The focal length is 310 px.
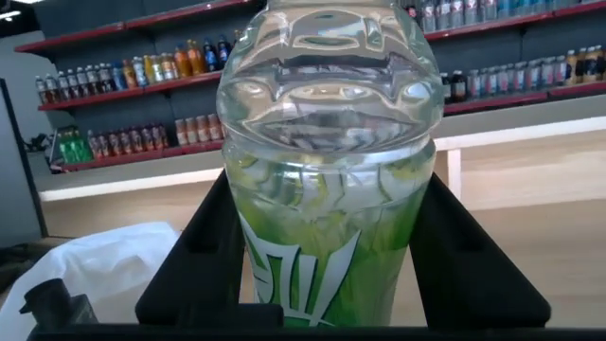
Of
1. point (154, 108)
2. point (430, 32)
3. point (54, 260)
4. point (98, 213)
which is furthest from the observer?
point (154, 108)

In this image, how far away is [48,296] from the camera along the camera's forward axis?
289mm

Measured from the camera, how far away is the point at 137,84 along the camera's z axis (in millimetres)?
1787

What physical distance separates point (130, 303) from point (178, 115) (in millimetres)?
1804

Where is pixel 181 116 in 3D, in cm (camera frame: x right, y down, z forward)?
(-79.7, -33.9, 205.9)

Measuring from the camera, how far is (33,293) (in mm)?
289

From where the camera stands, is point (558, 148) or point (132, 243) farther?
point (558, 148)

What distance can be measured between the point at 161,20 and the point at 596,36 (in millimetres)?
2404

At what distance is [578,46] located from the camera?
1.76 meters

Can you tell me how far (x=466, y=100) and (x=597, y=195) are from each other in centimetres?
138.0

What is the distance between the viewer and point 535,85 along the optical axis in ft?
5.53

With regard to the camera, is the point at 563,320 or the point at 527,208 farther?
the point at 527,208

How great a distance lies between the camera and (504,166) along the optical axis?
53.3 centimetres

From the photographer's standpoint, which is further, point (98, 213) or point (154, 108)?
point (154, 108)

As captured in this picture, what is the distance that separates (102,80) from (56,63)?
0.37 m

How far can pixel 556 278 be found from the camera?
0.37m

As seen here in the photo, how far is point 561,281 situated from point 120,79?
206.2 centimetres

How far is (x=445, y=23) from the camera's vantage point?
5.292 feet

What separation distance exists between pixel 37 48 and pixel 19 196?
1.78 m

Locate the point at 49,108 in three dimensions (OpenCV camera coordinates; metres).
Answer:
(-1.463, -0.345, 1.790)

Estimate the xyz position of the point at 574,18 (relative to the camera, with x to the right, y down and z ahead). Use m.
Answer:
(1.505, -0.821, 1.693)

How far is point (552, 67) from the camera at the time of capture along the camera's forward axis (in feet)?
5.34

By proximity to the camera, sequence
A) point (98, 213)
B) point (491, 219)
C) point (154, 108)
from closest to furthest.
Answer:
point (491, 219) < point (98, 213) < point (154, 108)
